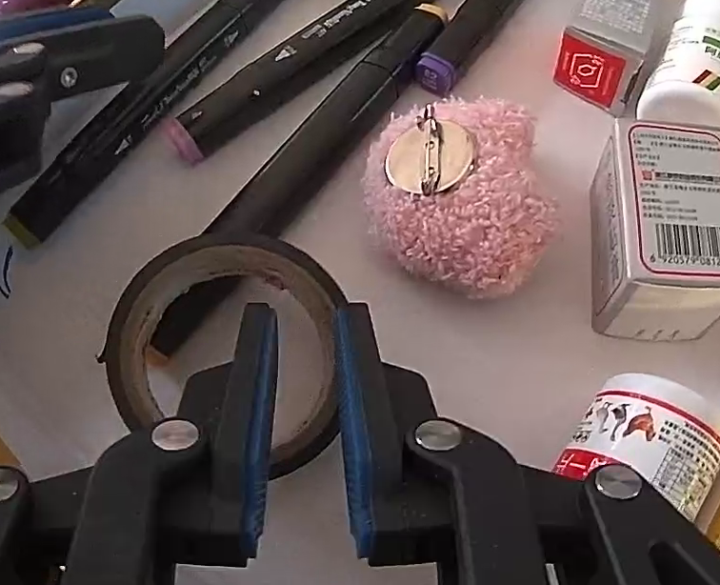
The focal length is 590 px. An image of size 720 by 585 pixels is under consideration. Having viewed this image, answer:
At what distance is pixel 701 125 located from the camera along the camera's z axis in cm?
14.1

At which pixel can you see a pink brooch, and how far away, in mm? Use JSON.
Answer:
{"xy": [459, 193], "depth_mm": 138}

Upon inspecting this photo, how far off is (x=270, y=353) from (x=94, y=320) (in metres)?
0.09

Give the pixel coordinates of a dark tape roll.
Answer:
[226, 351]

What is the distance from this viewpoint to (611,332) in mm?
145

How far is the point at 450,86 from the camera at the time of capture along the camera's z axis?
177 millimetres

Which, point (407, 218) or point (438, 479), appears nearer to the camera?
point (438, 479)

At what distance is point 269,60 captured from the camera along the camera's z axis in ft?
0.58

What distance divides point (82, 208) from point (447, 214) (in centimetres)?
11.9

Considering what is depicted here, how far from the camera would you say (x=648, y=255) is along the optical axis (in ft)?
0.40

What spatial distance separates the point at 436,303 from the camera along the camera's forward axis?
0.16 m

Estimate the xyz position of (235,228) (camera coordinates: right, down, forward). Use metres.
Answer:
(-0.034, -0.017, 0.158)

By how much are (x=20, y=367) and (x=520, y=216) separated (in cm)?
14.8

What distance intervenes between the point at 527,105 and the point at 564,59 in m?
0.02

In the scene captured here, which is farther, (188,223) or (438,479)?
(188,223)

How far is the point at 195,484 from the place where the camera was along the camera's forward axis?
2.99 inches

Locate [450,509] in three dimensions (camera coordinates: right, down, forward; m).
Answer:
(0.012, 0.029, 0.074)

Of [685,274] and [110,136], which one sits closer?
[685,274]

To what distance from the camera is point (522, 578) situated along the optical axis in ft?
0.20
